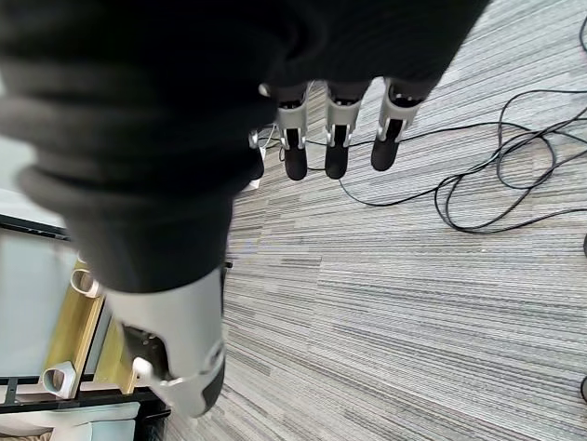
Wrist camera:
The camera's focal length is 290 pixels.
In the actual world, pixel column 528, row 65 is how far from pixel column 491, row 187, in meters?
~0.281 m.
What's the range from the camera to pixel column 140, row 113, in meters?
~0.046 m.
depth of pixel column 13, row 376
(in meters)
~0.972 m.
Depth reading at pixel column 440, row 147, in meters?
~0.766 m.
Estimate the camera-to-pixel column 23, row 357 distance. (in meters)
~0.999 m.
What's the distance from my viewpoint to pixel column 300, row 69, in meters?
~0.070 m.
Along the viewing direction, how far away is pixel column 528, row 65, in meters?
~0.673 m.
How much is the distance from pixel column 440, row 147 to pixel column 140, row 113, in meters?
~0.835 m.
